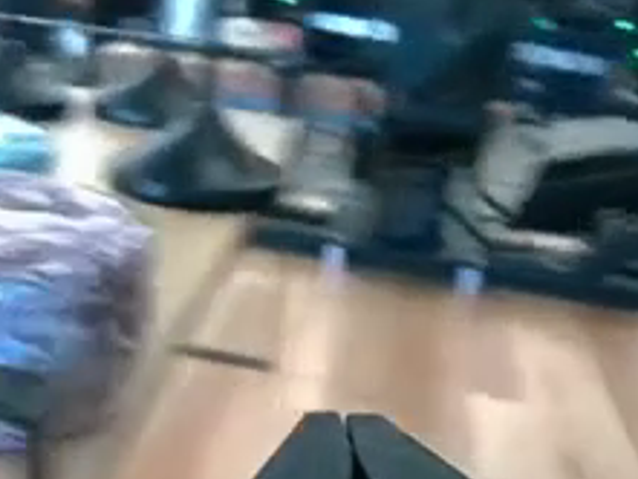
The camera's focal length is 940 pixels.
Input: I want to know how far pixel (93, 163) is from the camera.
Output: Estimated at 39.3 centimeters.
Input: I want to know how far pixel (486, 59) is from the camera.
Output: Estimated at 59.0 centimeters.
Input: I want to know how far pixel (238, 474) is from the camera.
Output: Estimated at 43.6 centimeters.
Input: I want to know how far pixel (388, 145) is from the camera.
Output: Estimated at 72.2 centimeters.
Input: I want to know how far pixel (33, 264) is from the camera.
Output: Estimated at 16.1 centimeters.
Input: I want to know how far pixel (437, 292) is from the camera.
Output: Estimated at 71.5 centimeters.
